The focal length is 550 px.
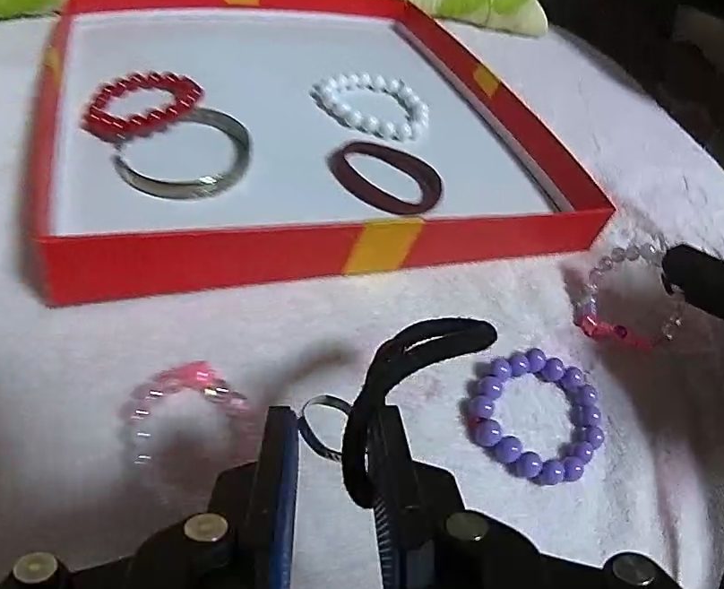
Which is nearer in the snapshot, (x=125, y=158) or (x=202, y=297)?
(x=202, y=297)

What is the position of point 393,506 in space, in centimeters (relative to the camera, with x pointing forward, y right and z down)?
(8.4, 0.5, 3.4)

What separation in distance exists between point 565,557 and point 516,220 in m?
0.140

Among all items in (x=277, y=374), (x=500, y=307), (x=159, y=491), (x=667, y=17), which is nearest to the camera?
(x=159, y=491)

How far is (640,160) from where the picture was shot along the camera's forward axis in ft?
1.350

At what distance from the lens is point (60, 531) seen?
128 mm

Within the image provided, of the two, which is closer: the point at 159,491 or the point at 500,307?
the point at 159,491

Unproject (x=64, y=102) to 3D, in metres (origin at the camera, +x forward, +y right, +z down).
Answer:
(0.242, -0.153, -0.099)

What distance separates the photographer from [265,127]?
268 millimetres

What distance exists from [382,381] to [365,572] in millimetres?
62

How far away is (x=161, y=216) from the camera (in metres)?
0.210

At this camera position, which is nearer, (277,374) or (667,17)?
(277,374)

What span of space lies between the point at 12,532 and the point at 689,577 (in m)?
0.240

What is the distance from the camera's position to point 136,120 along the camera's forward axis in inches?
9.09

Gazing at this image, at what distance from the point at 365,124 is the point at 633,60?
0.813 m

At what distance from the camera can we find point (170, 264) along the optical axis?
0.583ft

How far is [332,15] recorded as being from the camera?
39.3cm

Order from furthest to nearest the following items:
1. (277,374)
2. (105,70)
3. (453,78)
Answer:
(453,78) > (105,70) > (277,374)

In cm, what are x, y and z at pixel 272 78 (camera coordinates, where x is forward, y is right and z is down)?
(30.4, -5.2, -12.7)

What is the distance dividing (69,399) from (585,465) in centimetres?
18.4

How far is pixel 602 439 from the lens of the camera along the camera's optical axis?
19.4 cm

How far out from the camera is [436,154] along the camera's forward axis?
295 millimetres

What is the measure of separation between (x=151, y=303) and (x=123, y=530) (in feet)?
0.271
